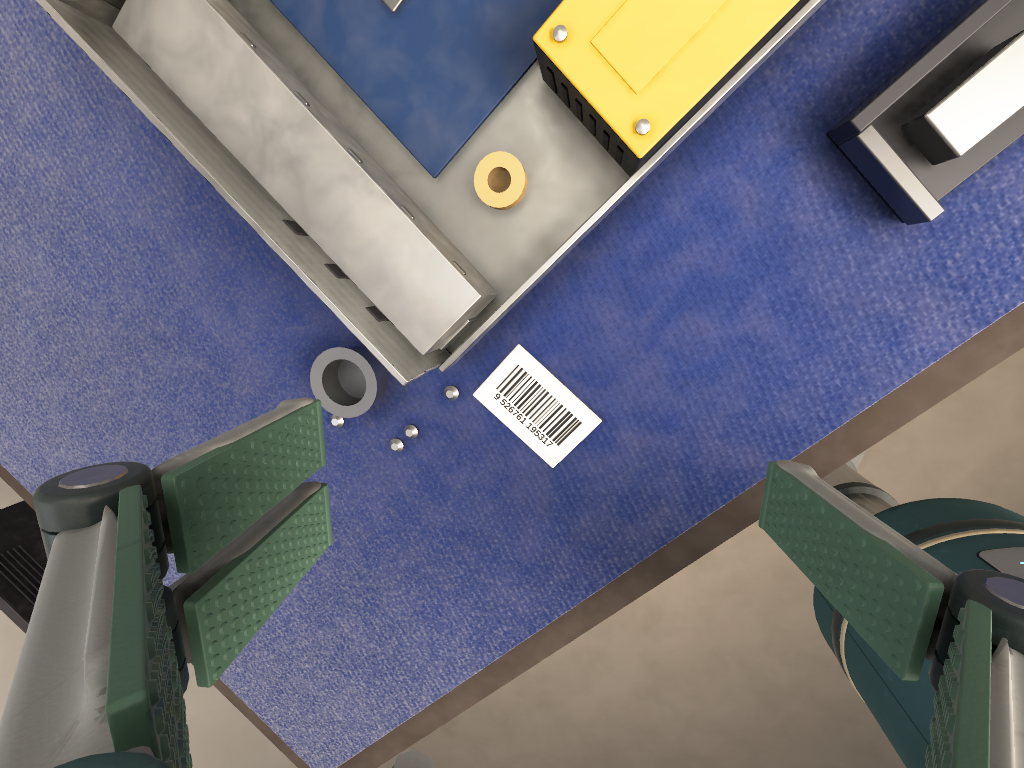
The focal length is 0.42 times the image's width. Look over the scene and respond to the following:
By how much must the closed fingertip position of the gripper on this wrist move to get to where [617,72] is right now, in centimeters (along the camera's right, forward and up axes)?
(7.8, 20.9, 30.0)

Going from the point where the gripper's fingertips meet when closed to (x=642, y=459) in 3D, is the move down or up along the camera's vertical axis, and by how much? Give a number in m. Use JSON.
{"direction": "down", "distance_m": 0.056}

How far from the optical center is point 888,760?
1.450 meters

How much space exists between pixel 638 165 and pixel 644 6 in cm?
11.6

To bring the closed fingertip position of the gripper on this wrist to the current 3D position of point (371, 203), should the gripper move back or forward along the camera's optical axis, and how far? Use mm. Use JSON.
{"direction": "forward", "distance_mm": 273}

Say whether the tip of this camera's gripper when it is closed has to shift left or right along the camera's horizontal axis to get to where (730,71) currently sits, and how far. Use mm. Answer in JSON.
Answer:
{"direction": "right", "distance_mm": 171}

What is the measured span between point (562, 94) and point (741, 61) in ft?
0.519

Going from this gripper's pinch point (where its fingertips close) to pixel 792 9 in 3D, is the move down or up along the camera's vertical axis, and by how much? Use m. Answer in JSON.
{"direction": "up", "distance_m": 0.334}

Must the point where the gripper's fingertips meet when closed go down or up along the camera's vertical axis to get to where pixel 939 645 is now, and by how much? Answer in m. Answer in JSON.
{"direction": "down", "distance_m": 0.022}

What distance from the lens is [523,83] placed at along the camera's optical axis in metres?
0.473

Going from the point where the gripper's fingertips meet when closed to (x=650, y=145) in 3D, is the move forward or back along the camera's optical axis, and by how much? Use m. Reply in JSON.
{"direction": "forward", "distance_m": 0.218}

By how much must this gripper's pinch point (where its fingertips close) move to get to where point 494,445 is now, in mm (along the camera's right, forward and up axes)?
(-33, 417, -43)

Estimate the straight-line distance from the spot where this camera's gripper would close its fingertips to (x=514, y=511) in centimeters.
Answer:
45.4

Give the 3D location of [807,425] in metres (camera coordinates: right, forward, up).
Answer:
(0.337, 0.515, -0.047)

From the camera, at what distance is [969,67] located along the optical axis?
407 mm

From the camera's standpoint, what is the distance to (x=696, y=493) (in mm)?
556

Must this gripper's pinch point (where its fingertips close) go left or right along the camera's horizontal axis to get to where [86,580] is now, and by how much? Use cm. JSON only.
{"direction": "left", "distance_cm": 8.3}

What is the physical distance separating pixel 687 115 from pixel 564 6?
0.450ft

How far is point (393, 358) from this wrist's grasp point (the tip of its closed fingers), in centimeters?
29.3

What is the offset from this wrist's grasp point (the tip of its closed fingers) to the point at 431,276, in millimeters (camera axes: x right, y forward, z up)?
(-91, 279, 145)
